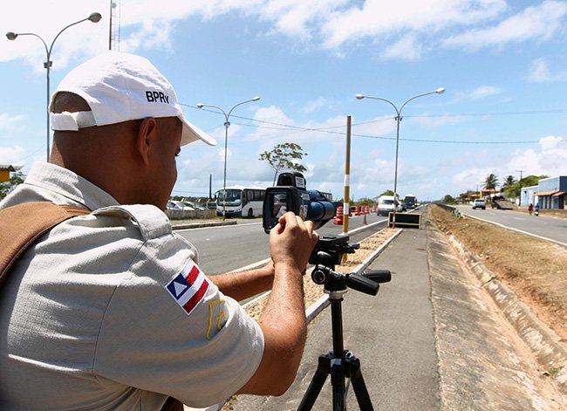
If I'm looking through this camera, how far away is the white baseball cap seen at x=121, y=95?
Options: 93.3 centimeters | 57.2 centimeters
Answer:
93.3 centimeters
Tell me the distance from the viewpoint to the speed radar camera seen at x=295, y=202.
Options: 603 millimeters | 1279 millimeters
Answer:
1279 millimeters
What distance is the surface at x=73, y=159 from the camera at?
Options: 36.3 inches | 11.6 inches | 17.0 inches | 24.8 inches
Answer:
36.3 inches
